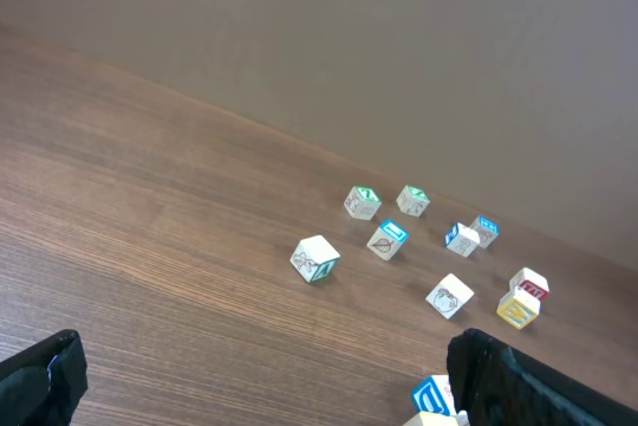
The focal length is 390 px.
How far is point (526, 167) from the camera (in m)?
0.622
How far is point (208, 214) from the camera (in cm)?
39.0
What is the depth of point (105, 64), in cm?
57.4
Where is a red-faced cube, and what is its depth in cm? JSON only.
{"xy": [528, 279], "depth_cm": 46.8}
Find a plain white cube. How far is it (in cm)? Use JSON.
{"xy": [453, 294], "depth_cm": 39.0}
